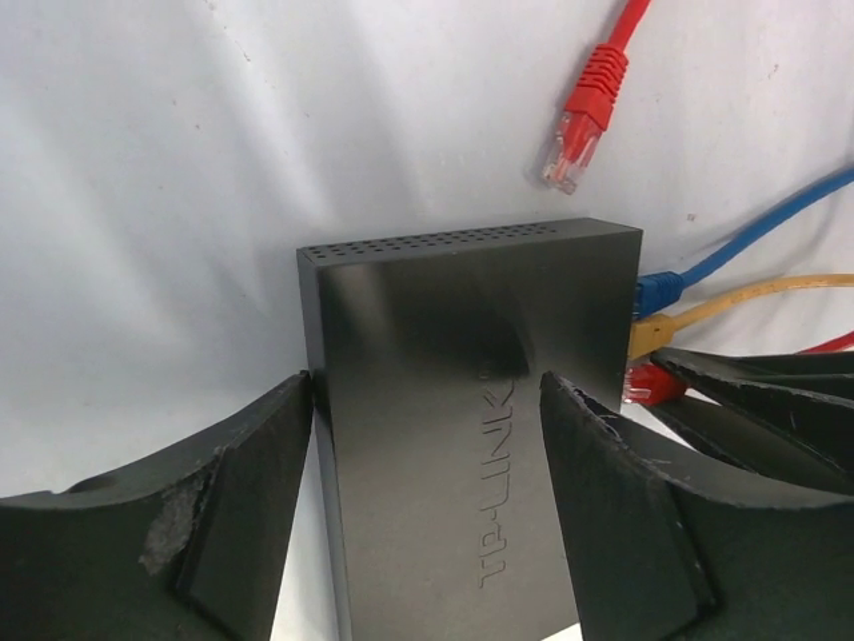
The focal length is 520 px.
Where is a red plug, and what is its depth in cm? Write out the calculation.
Position in the image: (589, 110)
Endpoints: (576, 86), (615, 99)
Size in pixels = √((615 - 576)² + (99 - 86)²) = 41 px
True size ≈ 1.3 cm
Distance from the camera = focal length · true size / size in pixels = 520 · 1.3 / 41 = 16.5 cm
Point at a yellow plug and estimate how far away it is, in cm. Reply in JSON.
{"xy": [654, 333], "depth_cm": 19.0}
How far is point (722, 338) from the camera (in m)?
0.230
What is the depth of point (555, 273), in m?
0.147
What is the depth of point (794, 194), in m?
0.219
